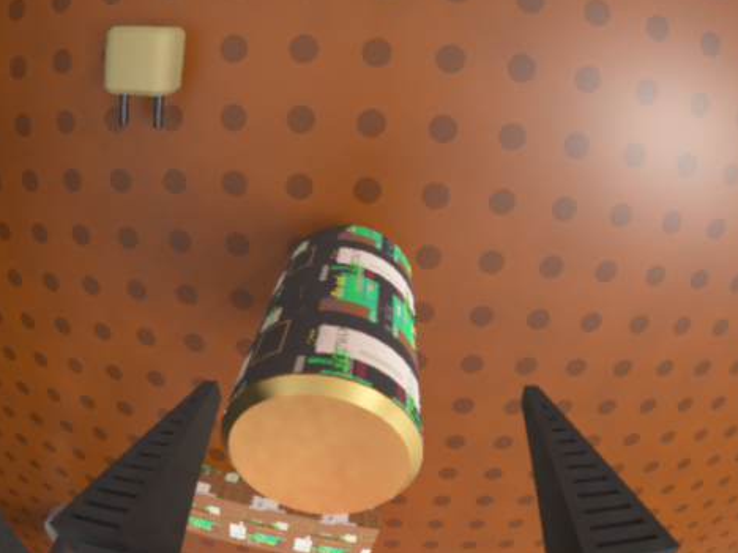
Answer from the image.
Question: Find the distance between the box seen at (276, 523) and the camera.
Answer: 31.8 centimeters

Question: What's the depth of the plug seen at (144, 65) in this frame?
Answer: 18.5 centimeters

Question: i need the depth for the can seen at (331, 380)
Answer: 13.6 centimeters

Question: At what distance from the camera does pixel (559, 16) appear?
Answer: 18.9 centimeters

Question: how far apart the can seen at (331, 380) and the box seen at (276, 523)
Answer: 24.1 centimeters

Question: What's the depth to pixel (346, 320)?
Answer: 16.2 centimeters

